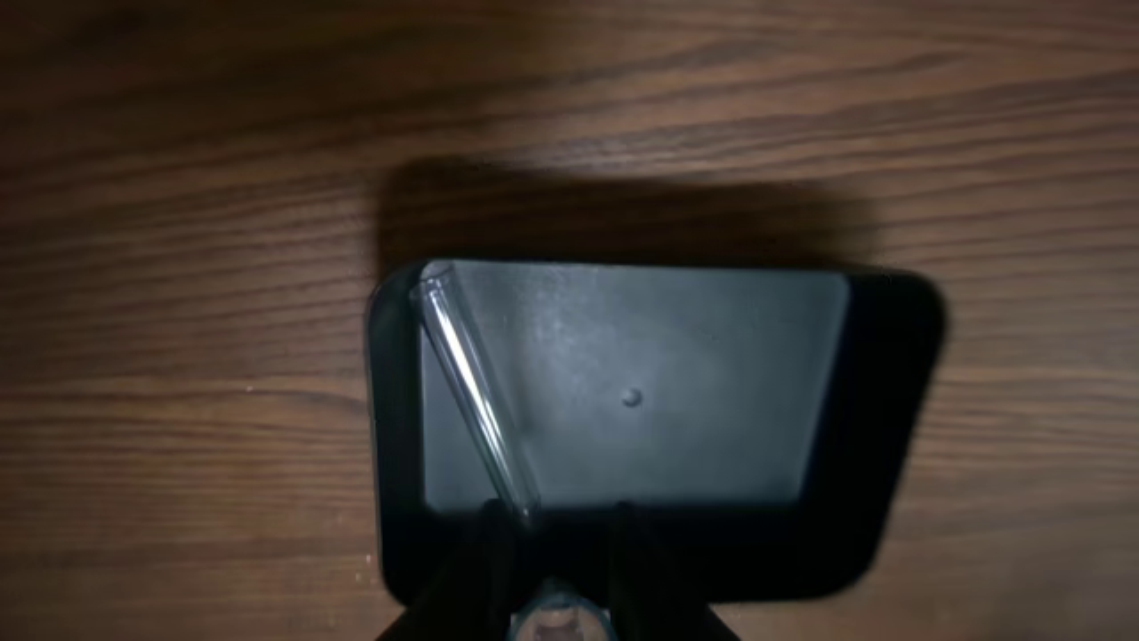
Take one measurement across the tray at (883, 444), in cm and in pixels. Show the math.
Physical size: about 18.2 cm
Opposite edges: (372, 430), (912, 430)
Size in pixels = 912 - 372 = 540 px
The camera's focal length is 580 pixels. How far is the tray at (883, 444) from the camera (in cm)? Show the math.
Depth = focal length * physical size / size in pixels = 580 * 18.2 / 540 = 19.5 cm
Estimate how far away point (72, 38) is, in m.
0.167
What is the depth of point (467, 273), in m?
0.198
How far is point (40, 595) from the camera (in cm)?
22.9
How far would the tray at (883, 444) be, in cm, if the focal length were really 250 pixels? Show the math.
Depth = focal length * physical size / size in pixels = 250 * 18.2 / 540 = 8.4 cm
